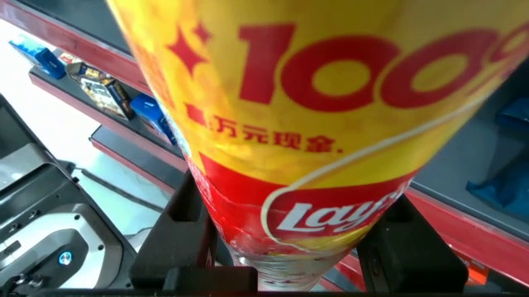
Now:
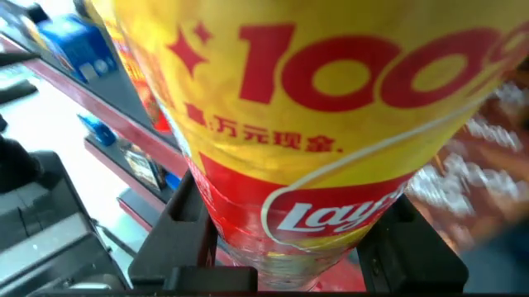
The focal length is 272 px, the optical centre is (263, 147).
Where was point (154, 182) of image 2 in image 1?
[119, 111]
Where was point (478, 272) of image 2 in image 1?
[464, 147]
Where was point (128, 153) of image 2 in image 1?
[82, 80]
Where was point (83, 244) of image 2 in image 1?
[42, 175]
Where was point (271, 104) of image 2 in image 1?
moved
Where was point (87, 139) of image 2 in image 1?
[32, 72]
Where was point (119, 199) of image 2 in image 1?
[92, 139]
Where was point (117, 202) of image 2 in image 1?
[90, 142]
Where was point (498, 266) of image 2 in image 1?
[484, 138]
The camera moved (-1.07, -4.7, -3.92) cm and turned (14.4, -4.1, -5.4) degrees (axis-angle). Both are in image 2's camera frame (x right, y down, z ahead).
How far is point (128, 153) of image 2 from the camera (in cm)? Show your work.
Same point in image 1: (82, 80)
Lens distortion: small
With the camera's turn undone = (82, 80) rotated by (-14.4, 4.1, 5.4) degrees = (118, 136)
Disparity in y = 136 - 153 = -17 px
Pixels from centre = 136 - 147 = -11 px
Depth = (focal length × move down - pixels from centre × move ahead) / disparity = (272 × (-4.7) - (-11) × (-3.92)) / (-17) = (-1278.4 - 43.12) / (-17) = -1321.52 / (-17) = 77.7 cm
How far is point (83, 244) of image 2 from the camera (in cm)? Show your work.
Same point in image 1: (42, 175)
Lens distortion: small
With the camera's turn undone = (42, 175) rotated by (-14.4, 4.1, 5.4) degrees = (58, 223)
Disparity in x = 58 - 83 = -25 px
Pixels from centre = 58 - 263 = -205 px
Depth = (focal length × move right - pixels from centre × move ahead) / disparity = (272 × (-1.07) - (-205) × (-3.92)) / (-25) = (-291.04 - 803.6) / (-25) = -1094.64 / (-25) = 43.8 cm
